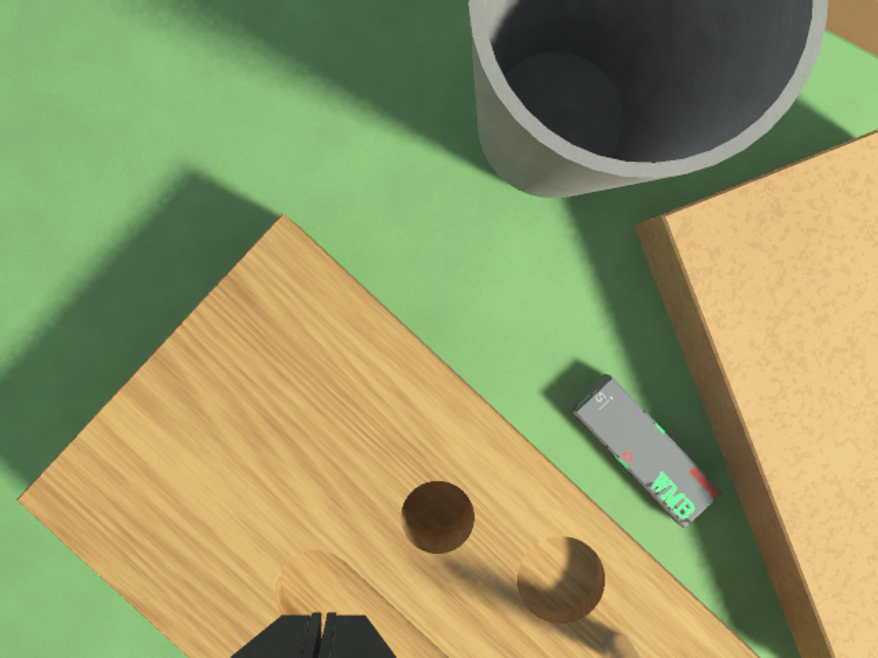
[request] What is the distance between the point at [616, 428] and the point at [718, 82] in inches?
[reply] around 4 in
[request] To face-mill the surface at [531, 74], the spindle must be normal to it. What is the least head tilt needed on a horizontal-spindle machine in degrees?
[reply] around 90 deg
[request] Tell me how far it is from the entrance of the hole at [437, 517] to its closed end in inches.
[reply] around 1 in
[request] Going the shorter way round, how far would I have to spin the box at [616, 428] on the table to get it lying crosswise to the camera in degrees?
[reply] around 46 deg
